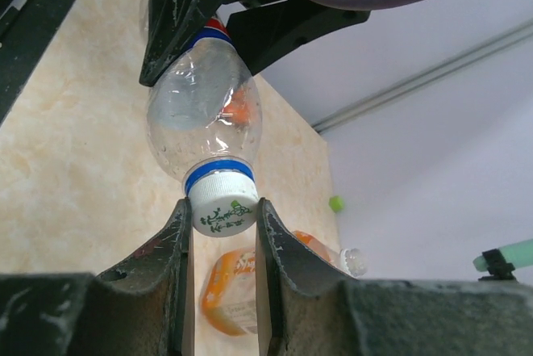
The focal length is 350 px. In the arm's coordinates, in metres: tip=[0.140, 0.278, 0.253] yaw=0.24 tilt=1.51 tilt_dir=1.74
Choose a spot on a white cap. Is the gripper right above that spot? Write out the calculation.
White cap: at (222, 194)
Spot straight below the gripper: (229, 212)
Error right in the picture ≈ -0.015 m
Error up in the picture ≈ -0.002 m
Picture right, in the arm's axes = (cos(yaw), sin(yaw)) = (cos(0.24), sin(0.24)) = (0.971, 0.238)
Picture up, in the arm's axes = (-sin(yaw), cos(yaw)) = (-0.238, 0.971)
Move = error right × picture right + error up × picture up = -0.015 × (0.971, 0.238) + (-0.002) × (-0.238, 0.971) = (-0.014, -0.006) m
New position = tip + move = (0.140, 0.278) + (-0.014, -0.006) = (0.126, 0.272) m
Length of the move = √((-0.014)² + (-0.006)²) = 0.015 m
Lined up (within 0.02 m)? 0.015 < 0.02, so yes
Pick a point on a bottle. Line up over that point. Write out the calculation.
Bottle: at (204, 115)
Spot straight below the gripper: (229, 212)
Error right in the picture ≈ -0.020 m
Error up in the picture ≈ 0.040 m
Picture right, in the arm's axes = (cos(yaw), sin(yaw)) = (cos(0.24), sin(0.24)) = (0.971, 0.238)
Picture up, in the arm's axes = (-sin(yaw), cos(yaw)) = (-0.238, 0.971)
Move = error right × picture right + error up × picture up = -0.020 × (0.971, 0.238) + 0.040 × (-0.238, 0.971) = (-0.029, 0.034) m
New position = tip + move = (0.140, 0.278) + (-0.029, 0.034) = (0.111, 0.312) m
Length of the move = √((-0.029)² + 0.034²) = 0.045 m
Lined up already (within 0.02 m)? 0.045 ≥ 0.02, so no
